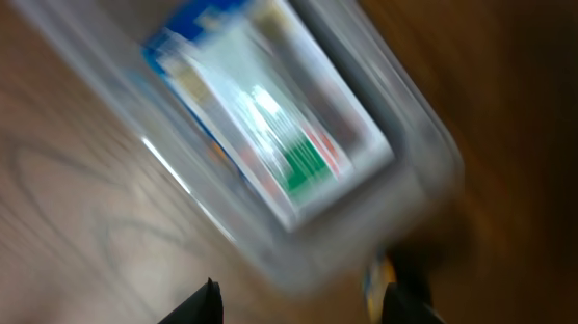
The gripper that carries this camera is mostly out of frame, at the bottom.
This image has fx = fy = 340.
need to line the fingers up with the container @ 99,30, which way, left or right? Left, I think.
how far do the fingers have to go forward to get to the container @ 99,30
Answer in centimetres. Looks like 21.7cm.
